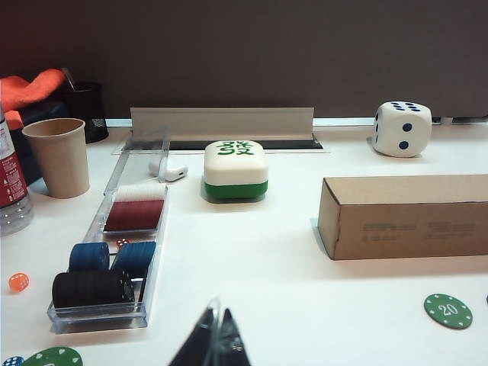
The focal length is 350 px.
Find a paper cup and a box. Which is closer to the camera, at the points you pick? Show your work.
Paper cup: pixel (57, 156), depth ~ 44.8 cm
Box: pixel (412, 217), depth ~ 34.9 cm
Compare the depths: 34.9 < 44.8
Closer to the camera: box
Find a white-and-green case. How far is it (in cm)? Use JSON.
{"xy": [237, 170], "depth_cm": 44.5}
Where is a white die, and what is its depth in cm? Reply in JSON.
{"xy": [402, 128], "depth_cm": 59.4}
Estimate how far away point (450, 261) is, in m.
0.365
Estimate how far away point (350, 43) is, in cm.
68.3
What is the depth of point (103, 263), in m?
0.315
